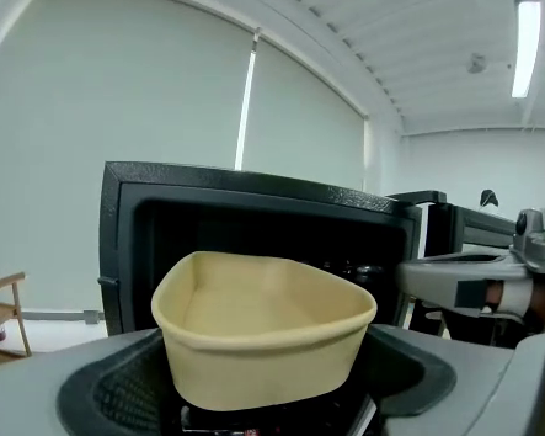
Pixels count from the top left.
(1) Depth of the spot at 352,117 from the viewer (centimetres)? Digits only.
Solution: 207.5
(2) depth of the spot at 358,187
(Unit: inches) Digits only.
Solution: 85.1
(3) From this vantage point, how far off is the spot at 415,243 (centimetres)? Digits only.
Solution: 22.2
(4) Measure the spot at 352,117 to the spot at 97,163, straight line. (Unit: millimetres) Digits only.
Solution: 2459
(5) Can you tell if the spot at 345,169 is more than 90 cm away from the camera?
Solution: yes
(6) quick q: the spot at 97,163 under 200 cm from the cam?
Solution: yes
